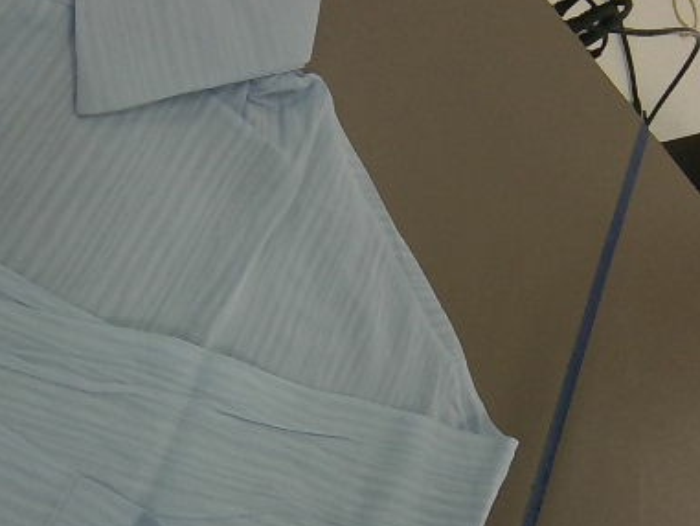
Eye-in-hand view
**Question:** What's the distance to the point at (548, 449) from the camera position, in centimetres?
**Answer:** 44.5 centimetres.

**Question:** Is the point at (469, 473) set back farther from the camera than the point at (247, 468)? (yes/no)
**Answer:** Yes.

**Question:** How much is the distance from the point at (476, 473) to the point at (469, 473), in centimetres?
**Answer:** 0.4 centimetres.

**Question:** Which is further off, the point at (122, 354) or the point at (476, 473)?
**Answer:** The point at (476, 473).

